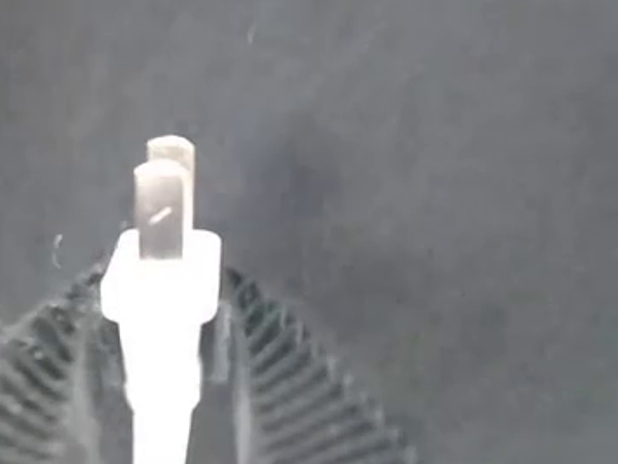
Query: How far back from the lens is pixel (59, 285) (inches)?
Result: 6.3in.
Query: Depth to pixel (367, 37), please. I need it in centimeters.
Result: 16.2cm.
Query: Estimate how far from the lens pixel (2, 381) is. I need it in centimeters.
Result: 9.5cm.
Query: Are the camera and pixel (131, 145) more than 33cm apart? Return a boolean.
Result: False
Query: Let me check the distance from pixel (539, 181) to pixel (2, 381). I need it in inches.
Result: 4.9in.
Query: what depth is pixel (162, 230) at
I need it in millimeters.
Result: 113mm.
